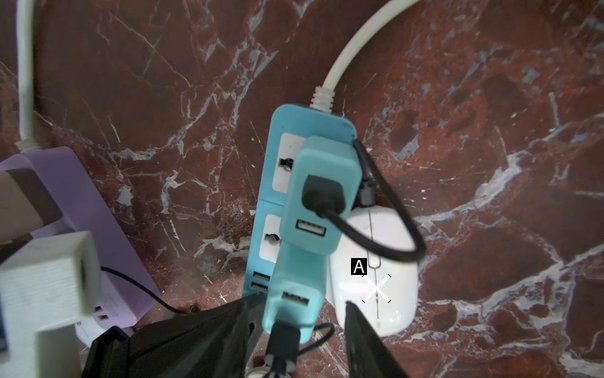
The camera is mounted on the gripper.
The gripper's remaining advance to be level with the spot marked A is 0.036 m.
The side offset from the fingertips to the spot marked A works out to 0.052 m right.
